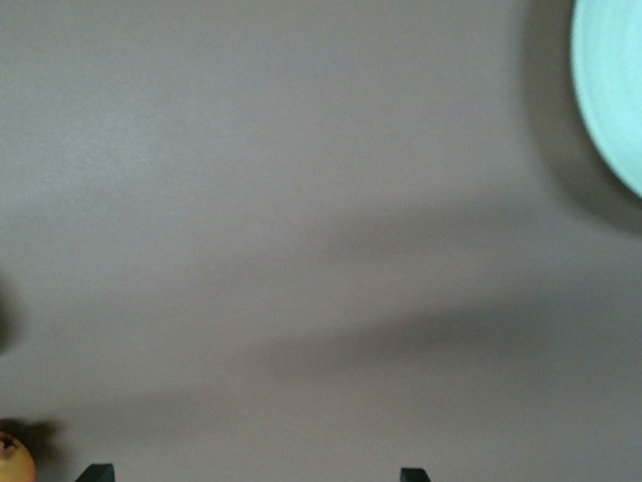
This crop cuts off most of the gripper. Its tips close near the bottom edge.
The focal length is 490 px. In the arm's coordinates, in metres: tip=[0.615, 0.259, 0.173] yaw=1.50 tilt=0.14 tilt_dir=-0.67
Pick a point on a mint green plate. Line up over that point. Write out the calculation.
Mint green plate: at (631, 44)
Where the gripper would land: (295, 330)
Error right in the image ≈ 0.193 m
Error up in the image ≈ 0.173 m
Image right, in the arm's axes = (cos(yaw), sin(yaw)) = (cos(1.50), sin(1.50)) = (0.071, 0.997)
Image up, in the arm's axes = (-sin(yaw), cos(yaw)) = (-0.997, 0.071)
Move = error right · image right + error up · image up = 0.193 · (0.071, 0.997) + 0.173 · (-0.997, 0.071) = (-0.159, 0.205) m
Target = tip + move = (0.615, 0.259) + (-0.159, 0.205) = (0.456, 0.464) m
Length of the move = √((-0.159)² + 0.205²) = 0.259 m
Already lined up (within 0.02 m)? 0.259 ≥ 0.02, so no
